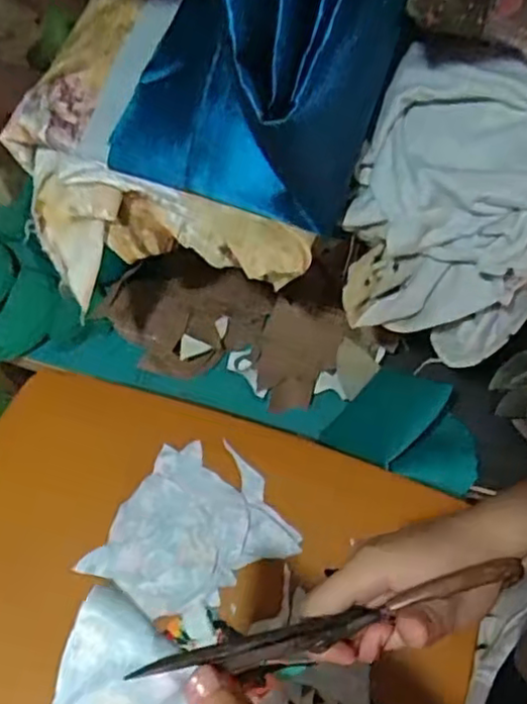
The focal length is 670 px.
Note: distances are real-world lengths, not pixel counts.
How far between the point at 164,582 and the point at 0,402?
22.99 inches

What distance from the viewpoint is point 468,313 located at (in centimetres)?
51.9

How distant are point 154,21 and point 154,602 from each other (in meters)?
0.457

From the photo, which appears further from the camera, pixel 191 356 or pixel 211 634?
pixel 191 356

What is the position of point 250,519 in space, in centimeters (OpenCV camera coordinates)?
(-1.1, 14.9, 57.8)

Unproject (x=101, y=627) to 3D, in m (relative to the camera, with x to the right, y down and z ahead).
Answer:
(-0.066, 0.114, 0.266)

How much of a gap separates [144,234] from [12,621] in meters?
0.327

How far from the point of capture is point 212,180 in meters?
0.523

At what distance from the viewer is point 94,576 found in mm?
559

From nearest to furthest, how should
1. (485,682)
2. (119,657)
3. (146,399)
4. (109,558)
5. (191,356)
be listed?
(119,657), (485,682), (109,558), (146,399), (191,356)

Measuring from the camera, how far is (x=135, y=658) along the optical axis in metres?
0.260

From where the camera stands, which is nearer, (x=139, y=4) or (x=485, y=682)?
(x=485, y=682)

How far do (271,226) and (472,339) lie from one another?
18.2 centimetres

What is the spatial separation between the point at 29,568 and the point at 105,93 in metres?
0.364

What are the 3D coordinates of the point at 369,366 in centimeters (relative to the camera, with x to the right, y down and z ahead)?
(11.7, 2.0, 74.0)

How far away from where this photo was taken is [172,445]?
0.625m

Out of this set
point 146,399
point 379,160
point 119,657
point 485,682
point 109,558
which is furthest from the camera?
point 146,399

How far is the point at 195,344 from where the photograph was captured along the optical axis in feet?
2.512

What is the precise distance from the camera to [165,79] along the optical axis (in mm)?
543

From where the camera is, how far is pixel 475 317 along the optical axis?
0.534m

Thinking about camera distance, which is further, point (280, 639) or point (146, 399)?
point (146, 399)

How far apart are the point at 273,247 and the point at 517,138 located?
0.604 feet

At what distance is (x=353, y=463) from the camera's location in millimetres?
613
